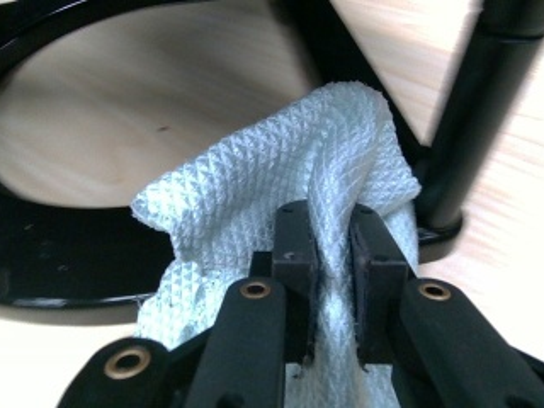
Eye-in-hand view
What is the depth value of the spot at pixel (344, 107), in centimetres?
About 8 centimetres from the camera.
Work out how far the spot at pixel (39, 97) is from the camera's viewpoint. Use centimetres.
About 20 centimetres.
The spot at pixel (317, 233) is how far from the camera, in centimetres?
7 centimetres.
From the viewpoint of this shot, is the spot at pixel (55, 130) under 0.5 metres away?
yes
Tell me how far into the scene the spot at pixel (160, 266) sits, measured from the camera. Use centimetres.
Somewhere near 11 centimetres.
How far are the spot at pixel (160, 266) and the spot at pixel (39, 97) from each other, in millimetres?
The distance is about 156 millimetres.
